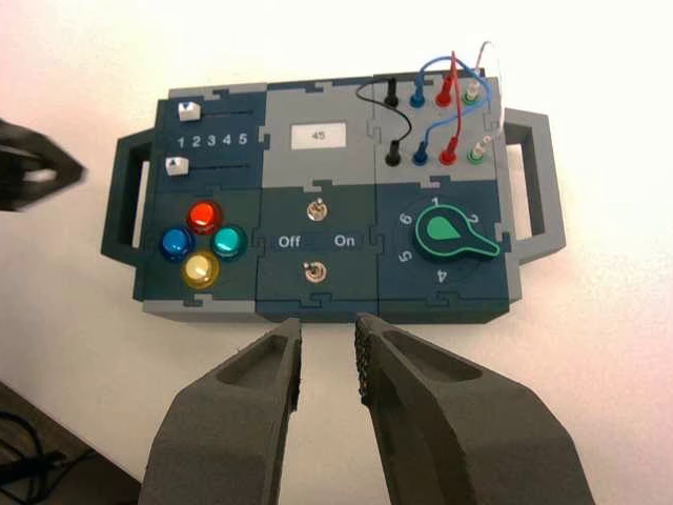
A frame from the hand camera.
> Which is the closer of the two, point (145, 99) or point (128, 470)?
point (128, 470)
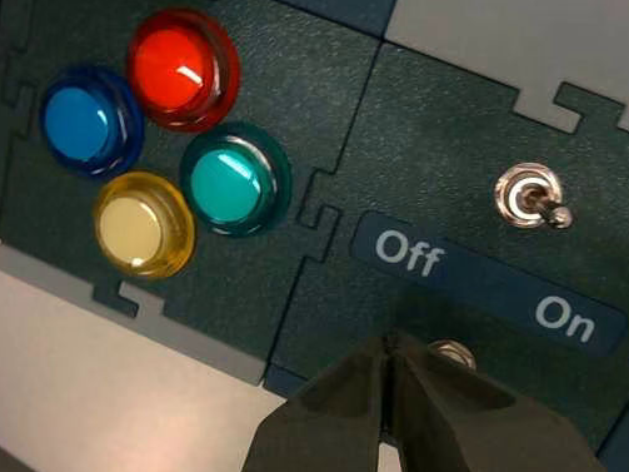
> Which is the closer of the two, point (364, 392) or point (393, 90)?
point (364, 392)
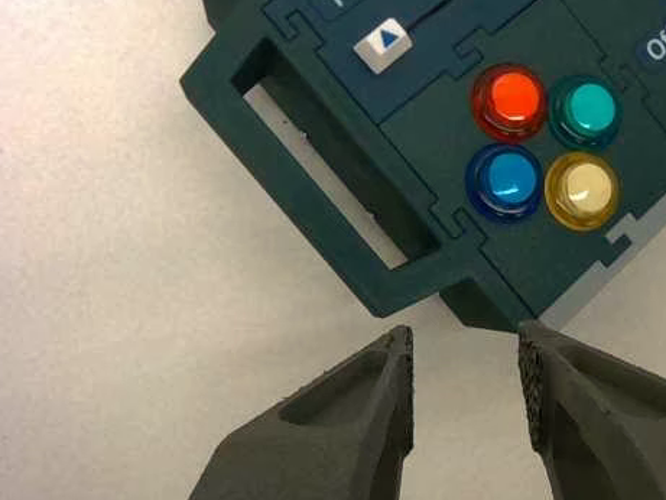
> Which is the closer of the two, point (46, 22) or point (215, 77)?
point (215, 77)
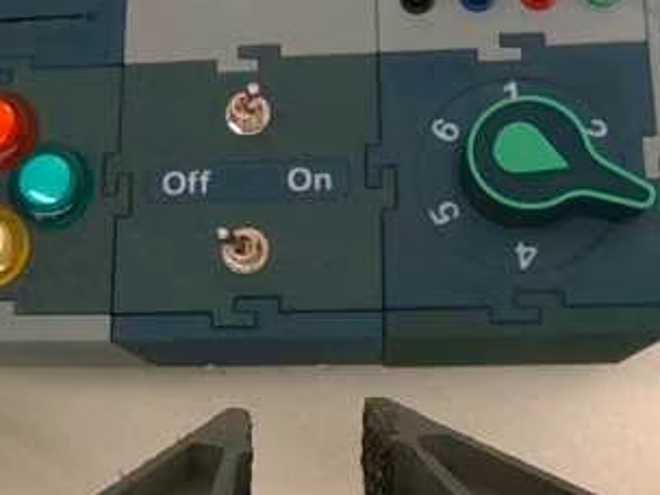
> Which is the closer of the two, point (519, 218) or point (619, 398)?
point (519, 218)
